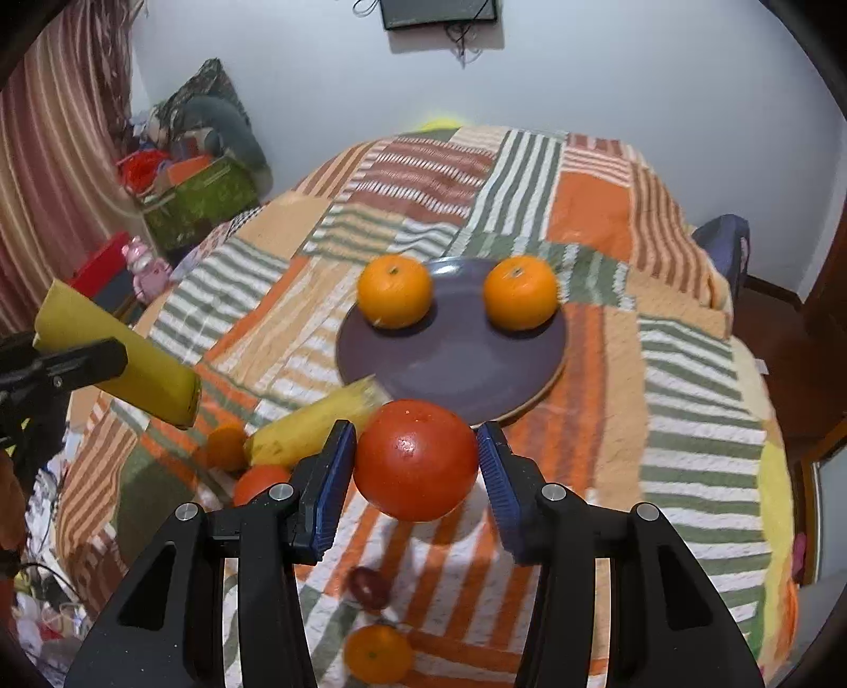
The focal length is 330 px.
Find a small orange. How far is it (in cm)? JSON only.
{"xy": [395, 287], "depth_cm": 26.3}
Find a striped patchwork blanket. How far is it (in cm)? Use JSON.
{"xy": [657, 409], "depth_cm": 18.5}
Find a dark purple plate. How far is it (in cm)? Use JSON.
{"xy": [480, 371], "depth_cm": 24.7}
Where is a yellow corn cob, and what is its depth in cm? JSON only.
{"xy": [298, 435], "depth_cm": 19.1}
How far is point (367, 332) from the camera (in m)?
0.29
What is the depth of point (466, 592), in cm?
13.8
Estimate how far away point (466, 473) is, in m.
0.10
